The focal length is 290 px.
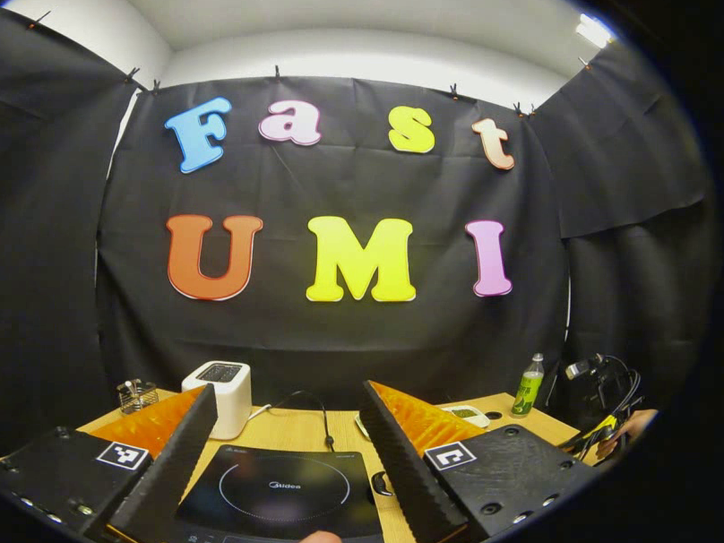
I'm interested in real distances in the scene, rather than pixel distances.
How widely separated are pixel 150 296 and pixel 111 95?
948 mm

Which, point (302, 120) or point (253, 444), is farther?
point (302, 120)

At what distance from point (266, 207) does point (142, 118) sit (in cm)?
73.2

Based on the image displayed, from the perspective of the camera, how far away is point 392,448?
3.80 inches

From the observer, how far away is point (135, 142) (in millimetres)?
713

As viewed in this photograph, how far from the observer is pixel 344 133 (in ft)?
3.081

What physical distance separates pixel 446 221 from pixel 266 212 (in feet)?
1.979

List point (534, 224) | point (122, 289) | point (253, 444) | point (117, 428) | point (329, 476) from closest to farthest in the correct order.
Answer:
point (117, 428) → point (329, 476) → point (253, 444) → point (122, 289) → point (534, 224)

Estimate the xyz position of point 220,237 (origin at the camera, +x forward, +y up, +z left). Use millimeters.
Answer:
(780, 116, 422)

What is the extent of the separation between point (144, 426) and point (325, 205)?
0.878m

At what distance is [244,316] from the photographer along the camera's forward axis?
767mm

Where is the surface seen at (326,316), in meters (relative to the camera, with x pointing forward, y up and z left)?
(0.830, -0.152, 0.101)

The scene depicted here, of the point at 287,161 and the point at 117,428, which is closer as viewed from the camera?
the point at 117,428

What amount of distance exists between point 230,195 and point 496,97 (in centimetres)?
165.1

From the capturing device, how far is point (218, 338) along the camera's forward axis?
733 mm

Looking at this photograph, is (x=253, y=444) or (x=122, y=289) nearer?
(x=253, y=444)

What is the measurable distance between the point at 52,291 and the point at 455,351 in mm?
1259

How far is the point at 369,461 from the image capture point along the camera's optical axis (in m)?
0.454

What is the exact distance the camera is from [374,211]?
928mm

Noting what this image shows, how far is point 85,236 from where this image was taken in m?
0.570

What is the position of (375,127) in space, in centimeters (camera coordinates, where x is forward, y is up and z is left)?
(97.6, 62.0, -8.3)

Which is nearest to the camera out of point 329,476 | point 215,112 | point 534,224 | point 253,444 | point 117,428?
point 117,428

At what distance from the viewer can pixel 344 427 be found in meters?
0.607
